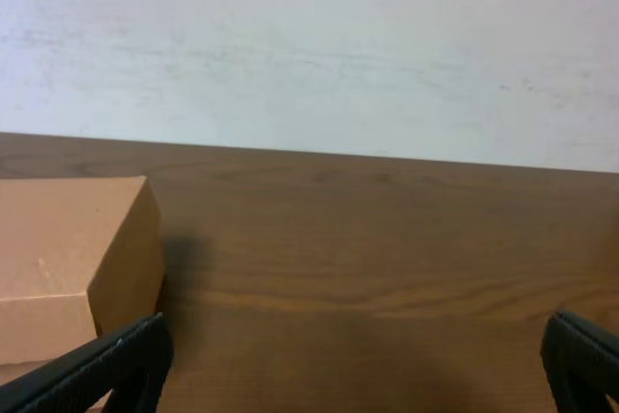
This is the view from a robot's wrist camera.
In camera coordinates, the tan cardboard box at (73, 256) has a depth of 205 millimetres.
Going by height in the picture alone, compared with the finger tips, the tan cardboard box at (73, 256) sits higher.
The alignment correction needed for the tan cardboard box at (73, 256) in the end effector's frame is 153 millimetres left and 40 millimetres down.
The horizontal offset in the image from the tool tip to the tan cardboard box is 153 millimetres left.
